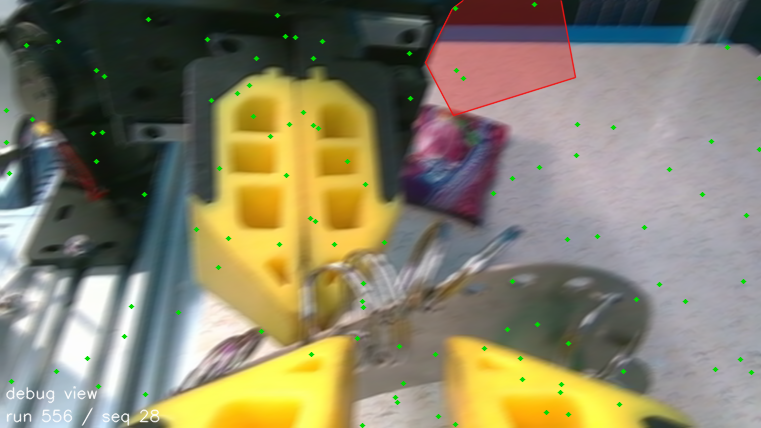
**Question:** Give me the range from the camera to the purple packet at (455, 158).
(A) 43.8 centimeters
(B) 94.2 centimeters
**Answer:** (A)

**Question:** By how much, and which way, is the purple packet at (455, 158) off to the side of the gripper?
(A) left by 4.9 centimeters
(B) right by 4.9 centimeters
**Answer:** (B)

